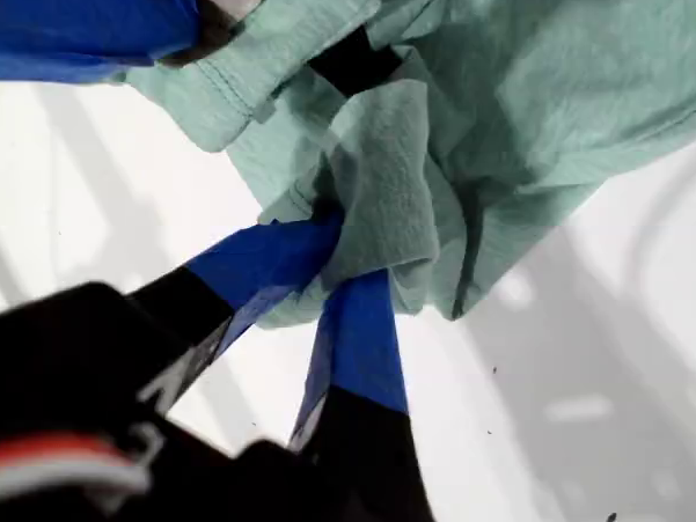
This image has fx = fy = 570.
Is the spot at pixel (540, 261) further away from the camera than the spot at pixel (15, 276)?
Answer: No.
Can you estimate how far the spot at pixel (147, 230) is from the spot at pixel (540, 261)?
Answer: 215 mm.
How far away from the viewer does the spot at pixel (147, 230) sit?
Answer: 316 mm.
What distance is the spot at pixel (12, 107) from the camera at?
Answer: 354 mm.
